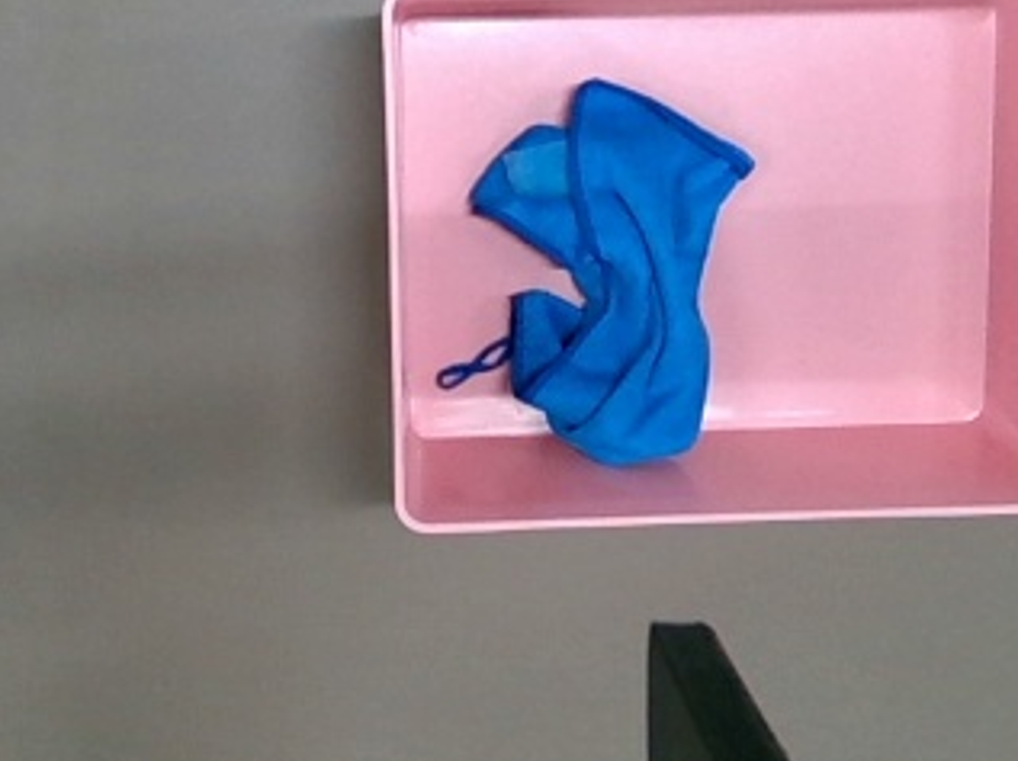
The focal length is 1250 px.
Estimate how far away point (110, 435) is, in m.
0.642
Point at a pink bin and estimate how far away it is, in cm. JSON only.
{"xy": [916, 274], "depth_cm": 63.2}
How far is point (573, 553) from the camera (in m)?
0.652
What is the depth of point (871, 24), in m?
0.617
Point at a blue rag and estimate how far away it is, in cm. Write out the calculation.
Position in the image: (618, 194)
Edges: (561, 434), (630, 91)
Apparent size = √((630 - 561)² + (434 - 91)²) = 350 px
Physical size ≈ 17.1 cm
Depth = focal length × physical size / apparent size = 1250 × 17.1 / 350 = 61.1 cm
